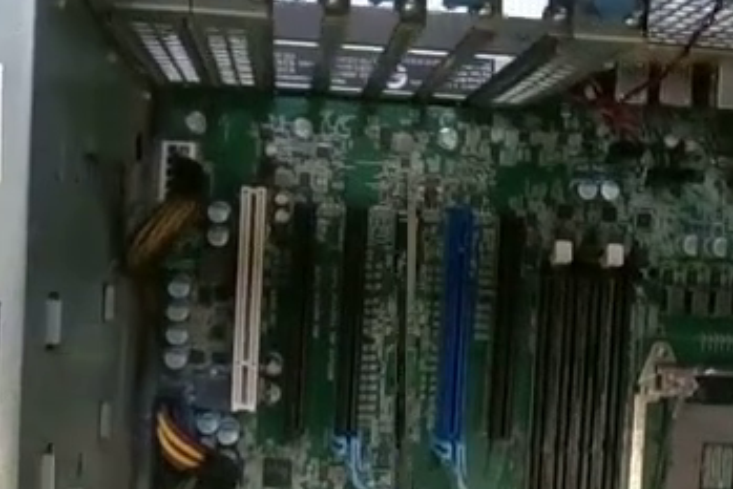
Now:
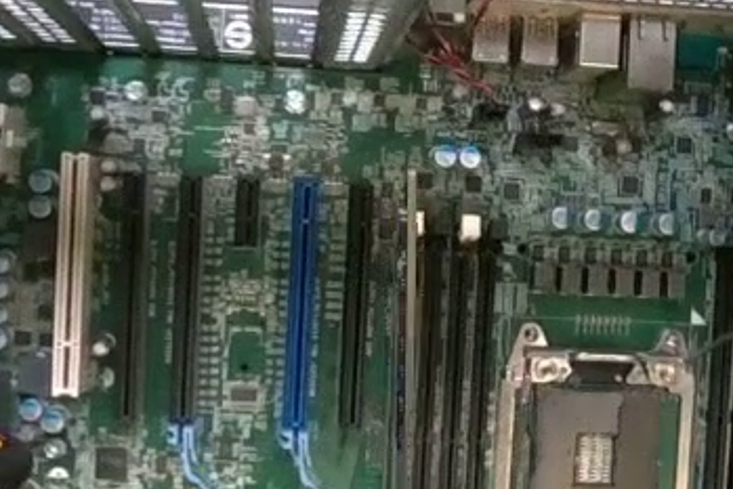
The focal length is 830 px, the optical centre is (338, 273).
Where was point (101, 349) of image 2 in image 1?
[276, 368]
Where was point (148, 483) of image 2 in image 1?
out of view
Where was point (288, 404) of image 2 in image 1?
[444, 417]
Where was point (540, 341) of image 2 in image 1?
[670, 358]
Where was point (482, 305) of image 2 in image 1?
[618, 325]
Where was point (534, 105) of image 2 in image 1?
[669, 142]
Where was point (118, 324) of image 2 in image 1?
[287, 344]
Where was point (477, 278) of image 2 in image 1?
[613, 300]
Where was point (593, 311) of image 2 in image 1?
[716, 331]
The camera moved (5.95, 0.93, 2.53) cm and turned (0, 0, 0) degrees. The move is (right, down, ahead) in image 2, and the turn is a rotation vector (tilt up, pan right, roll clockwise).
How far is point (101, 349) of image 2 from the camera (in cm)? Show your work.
Match in image 1: (276, 368)
Lens distortion: small
Corrected for the turn = (276, 368) rotated by (0, 0, 0) degrees = (276, 368)
Disparity in x = 276 − 101 = 175 px
Pixels from centre = 276 − 338 = -62 px
Depth = (focal length × move right − pixels from centre × move ahead) ÷ disparity = (830 × 5.95 − (-62) × 2.53) ÷ 175 = (4938.5 − (-156.86)) ÷ 175 = 5095.36 ÷ 175 = 29.1 cm
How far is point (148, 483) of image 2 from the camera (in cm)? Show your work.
Match in image 1: out of view, so can't triangulate
Depth by eye ≈ 30.7 cm
